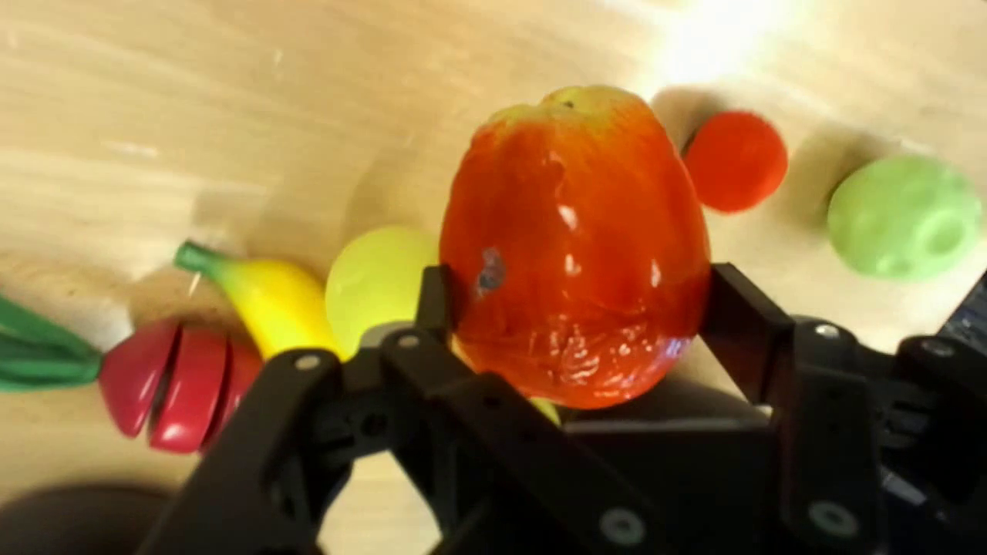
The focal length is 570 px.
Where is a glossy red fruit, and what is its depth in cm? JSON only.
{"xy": [574, 254], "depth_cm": 12.6}
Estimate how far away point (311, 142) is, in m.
0.22
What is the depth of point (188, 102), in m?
0.20
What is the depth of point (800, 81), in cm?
26.1
